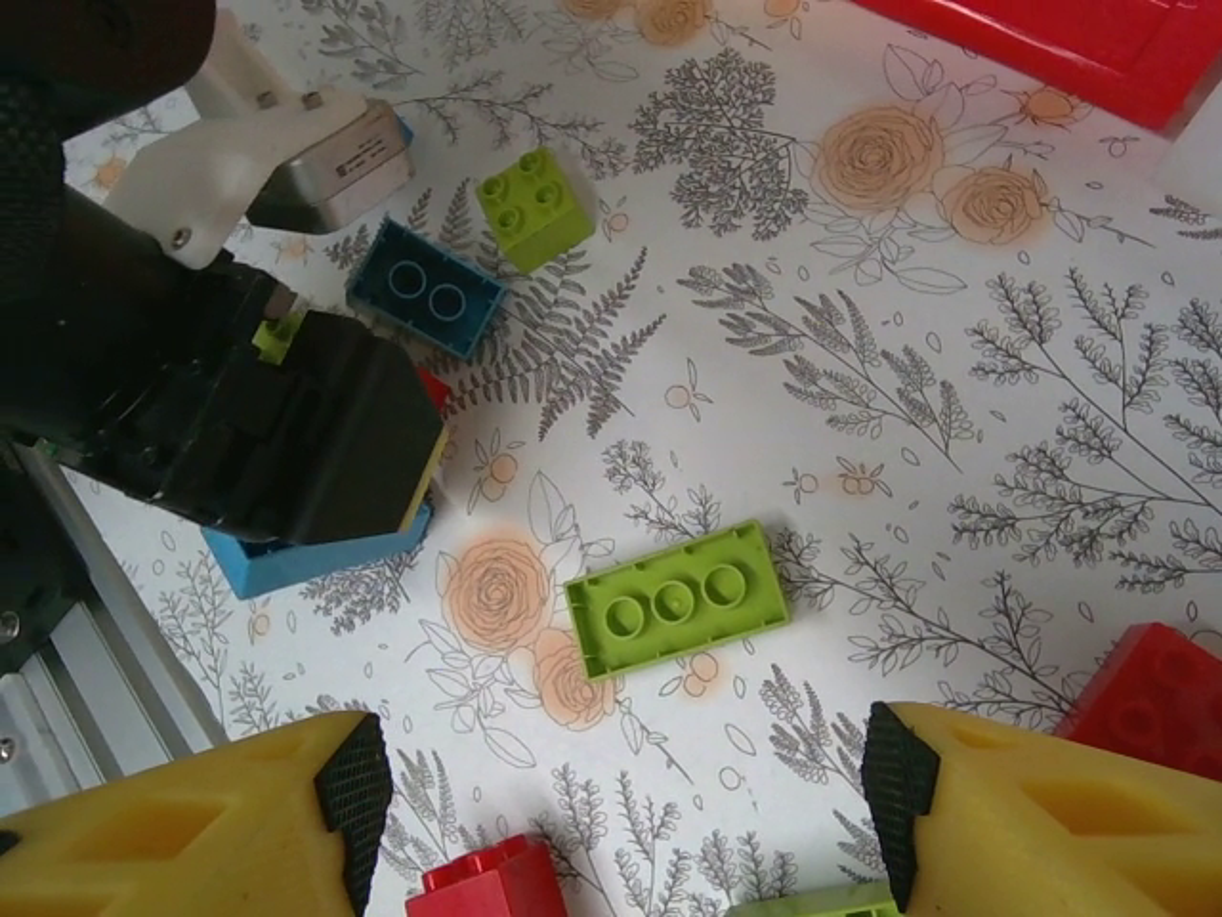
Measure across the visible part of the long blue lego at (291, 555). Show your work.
Actual size ≈ 6.8 cm
Opposite edges: (218, 564), (421, 541)
Apparent size = √((421 − 218)² + (564 − 541)²) = 204 px
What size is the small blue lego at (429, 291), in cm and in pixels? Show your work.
Actual size ≈ 5.0 cm
Opposite edges: (365, 256), (487, 323)
Apparent size = √((487 − 365)² + (323 − 256)²) = 139 px
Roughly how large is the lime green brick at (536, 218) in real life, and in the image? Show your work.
Actual size ≈ 3.6 cm
Opposite edges: (508, 169), (558, 255)
Apparent size = √((558 − 508)² + (255 − 169)²) = 99 px
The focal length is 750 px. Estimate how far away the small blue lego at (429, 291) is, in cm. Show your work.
Distance = focal length × actual size ÷ apparent size = 750 × 5.0 ÷ 139 = 27.0 cm
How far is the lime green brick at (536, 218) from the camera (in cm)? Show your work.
Distance = focal length × actual size ÷ apparent size = 750 × 3.6 ÷ 99 = 27.3 cm
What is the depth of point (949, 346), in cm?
22.6
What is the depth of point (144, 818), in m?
0.07
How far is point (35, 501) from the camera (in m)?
0.33
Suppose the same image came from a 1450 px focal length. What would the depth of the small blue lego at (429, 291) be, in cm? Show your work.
Distance = focal length × actual size ÷ apparent size = 1450 × 5.0 ÷ 139 = 52.2 cm
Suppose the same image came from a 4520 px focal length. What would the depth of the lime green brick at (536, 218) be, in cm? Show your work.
Distance = focal length × actual size ÷ apparent size = 4520 × 3.6 ÷ 99 = 164.4 cm
